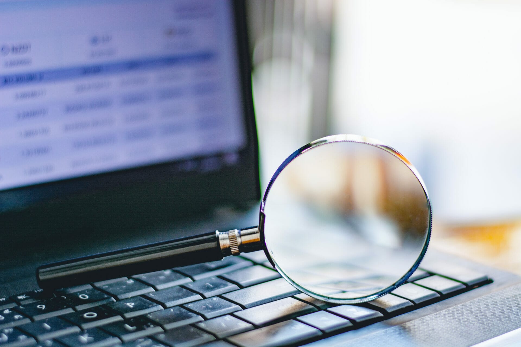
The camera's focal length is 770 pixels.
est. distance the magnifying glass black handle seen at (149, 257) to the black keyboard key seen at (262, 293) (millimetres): 48
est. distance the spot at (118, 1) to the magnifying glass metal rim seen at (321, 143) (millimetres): 136
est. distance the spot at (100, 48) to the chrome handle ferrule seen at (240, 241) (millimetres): 132
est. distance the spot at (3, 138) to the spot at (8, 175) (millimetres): 18
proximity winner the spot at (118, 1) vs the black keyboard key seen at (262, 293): black keyboard key seen at (262, 293)
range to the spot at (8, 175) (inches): 14.3
